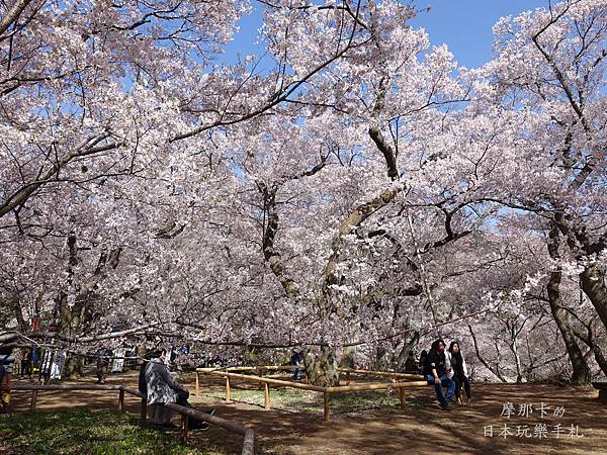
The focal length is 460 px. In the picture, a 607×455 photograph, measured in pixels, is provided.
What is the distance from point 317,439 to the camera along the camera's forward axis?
785 cm

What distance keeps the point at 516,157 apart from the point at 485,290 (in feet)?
23.4

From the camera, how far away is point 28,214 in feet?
33.6

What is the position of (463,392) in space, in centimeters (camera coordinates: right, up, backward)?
(417, -430, -1205)

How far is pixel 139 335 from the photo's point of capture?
5.75m

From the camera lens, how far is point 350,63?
7.73 metres

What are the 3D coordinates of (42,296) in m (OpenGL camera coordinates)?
(-7.02, -1.87, -12.49)

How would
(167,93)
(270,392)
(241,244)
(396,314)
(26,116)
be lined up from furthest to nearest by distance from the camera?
(241,244) > (396,314) > (270,392) > (167,93) > (26,116)

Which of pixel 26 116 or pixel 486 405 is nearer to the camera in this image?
pixel 26 116

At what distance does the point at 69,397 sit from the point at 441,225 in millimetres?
14151

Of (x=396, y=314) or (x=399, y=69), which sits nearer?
(x=399, y=69)

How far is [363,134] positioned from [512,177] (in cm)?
626

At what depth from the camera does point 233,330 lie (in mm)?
7785

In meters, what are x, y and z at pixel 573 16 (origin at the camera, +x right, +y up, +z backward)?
(8.21, 6.42, -14.12)

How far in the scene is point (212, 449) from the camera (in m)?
7.13

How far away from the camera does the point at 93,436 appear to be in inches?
300

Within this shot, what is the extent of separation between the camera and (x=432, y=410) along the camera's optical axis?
34.5 ft

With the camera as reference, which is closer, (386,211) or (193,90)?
(193,90)

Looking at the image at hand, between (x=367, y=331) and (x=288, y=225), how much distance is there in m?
6.82

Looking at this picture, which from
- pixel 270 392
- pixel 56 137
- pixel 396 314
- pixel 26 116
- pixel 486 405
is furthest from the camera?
pixel 396 314

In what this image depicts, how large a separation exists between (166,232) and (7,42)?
287 inches

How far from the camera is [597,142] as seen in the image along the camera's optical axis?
1180 centimetres

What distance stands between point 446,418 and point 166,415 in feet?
18.3
